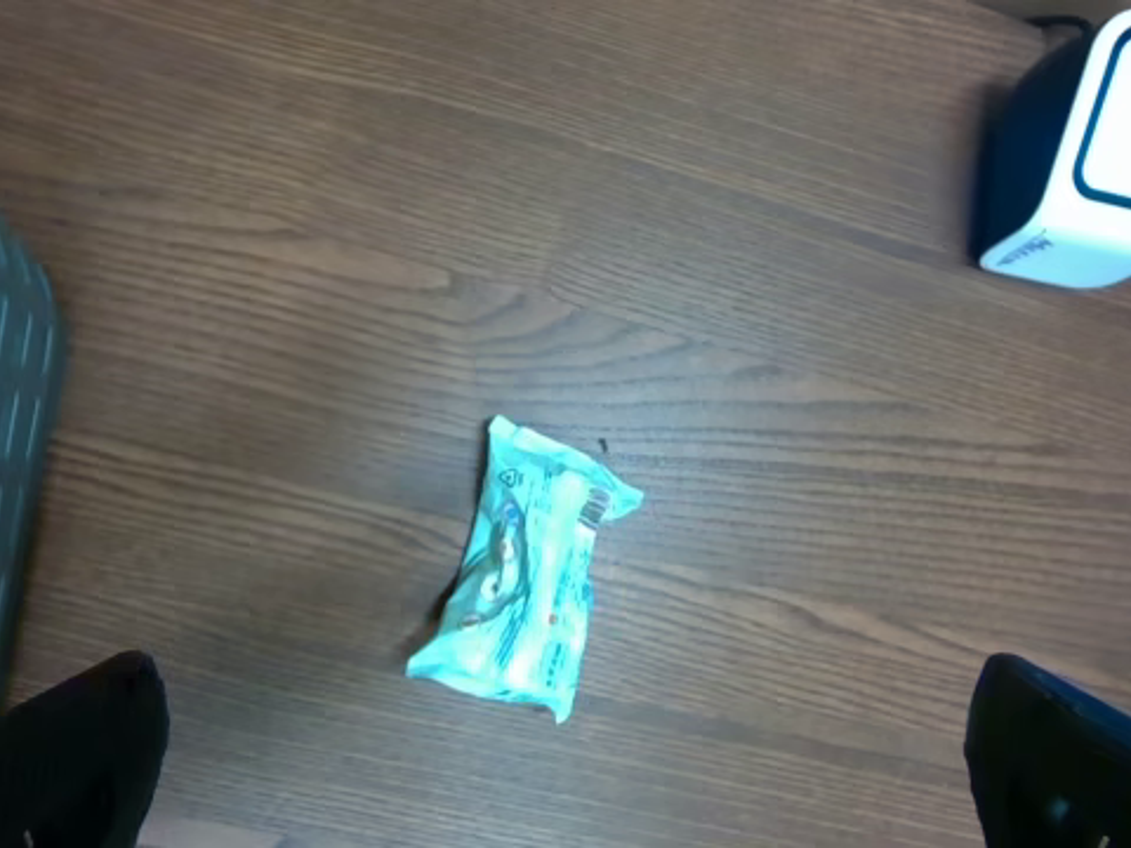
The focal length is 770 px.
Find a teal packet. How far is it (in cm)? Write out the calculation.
Location: (500, 656)
Edge pixels: (486, 697), (571, 447)
Apparent span = sqrt((571 - 486)^2 + (697 - 447)^2) = 264 px
Physical span: about 12.5 cm
Distance = focal length * physical span / apparent span = 770 * 12.5 / 264 = 36.5 cm
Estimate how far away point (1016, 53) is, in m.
0.466
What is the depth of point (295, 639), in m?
0.363
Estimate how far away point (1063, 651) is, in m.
0.437
